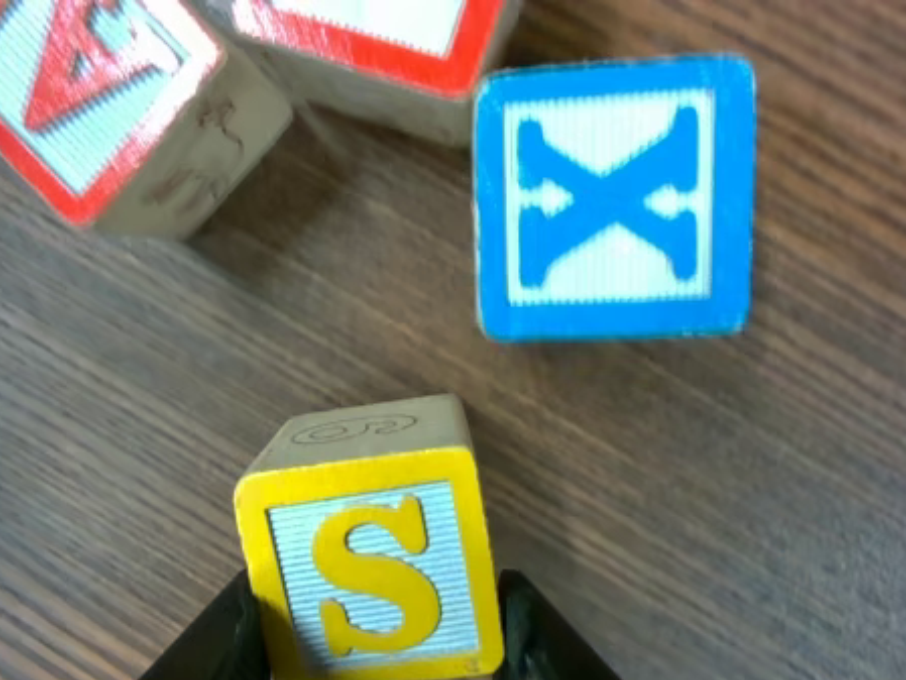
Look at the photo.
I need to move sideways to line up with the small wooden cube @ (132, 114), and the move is 30 mm to the left.
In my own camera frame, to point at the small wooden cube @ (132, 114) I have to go up.
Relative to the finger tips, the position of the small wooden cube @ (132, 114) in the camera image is higher.
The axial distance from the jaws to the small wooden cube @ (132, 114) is 13 mm.
